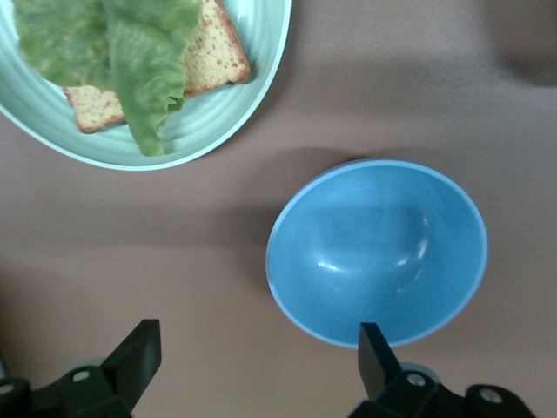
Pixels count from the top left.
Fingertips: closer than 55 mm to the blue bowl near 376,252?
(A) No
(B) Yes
A
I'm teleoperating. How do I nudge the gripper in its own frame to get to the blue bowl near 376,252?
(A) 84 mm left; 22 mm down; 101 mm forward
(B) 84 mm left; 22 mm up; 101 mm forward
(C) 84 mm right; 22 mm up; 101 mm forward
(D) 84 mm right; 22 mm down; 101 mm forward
C
